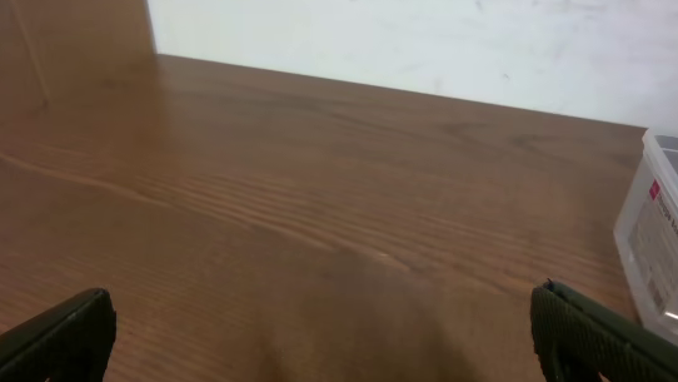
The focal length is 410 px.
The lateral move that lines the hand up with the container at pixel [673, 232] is 21.8 centimeters right.
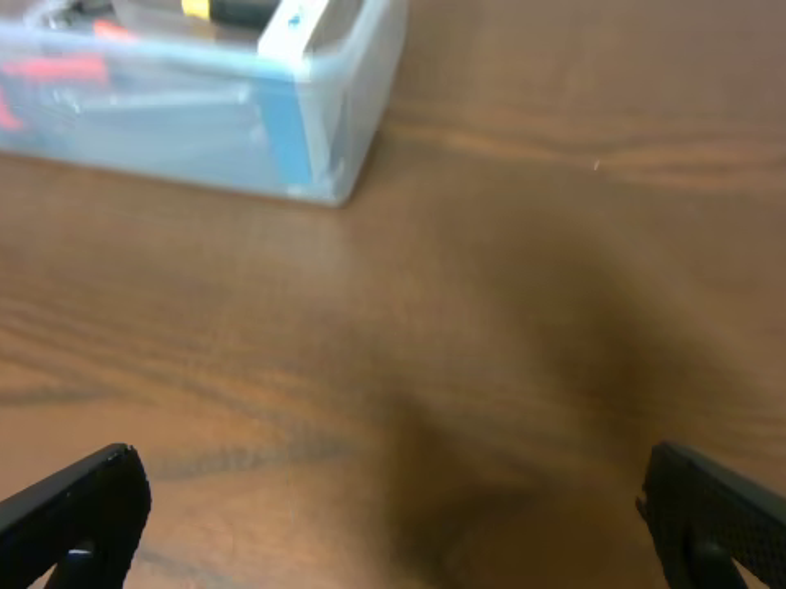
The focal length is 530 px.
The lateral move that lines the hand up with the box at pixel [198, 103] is 8.7 centimeters left.
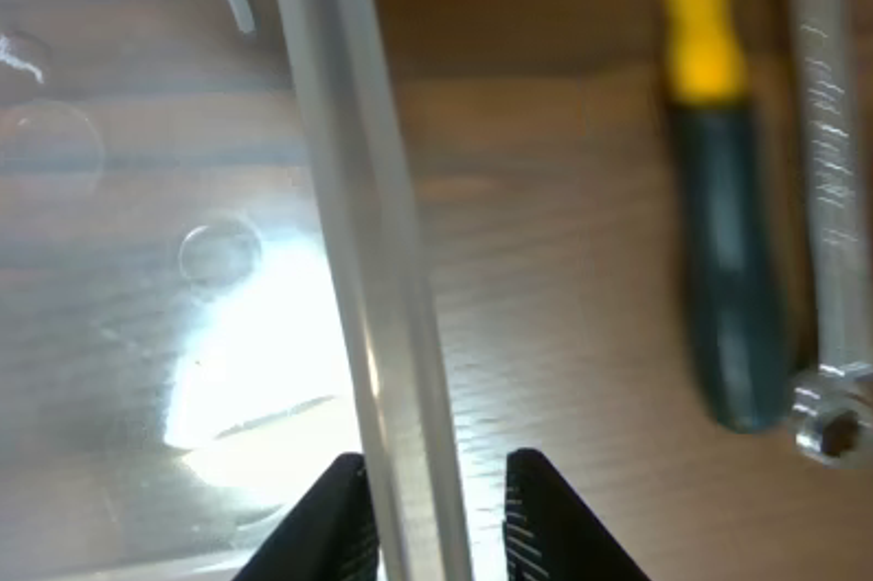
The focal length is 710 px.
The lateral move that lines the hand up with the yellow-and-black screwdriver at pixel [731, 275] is 6.3 centimeters right.
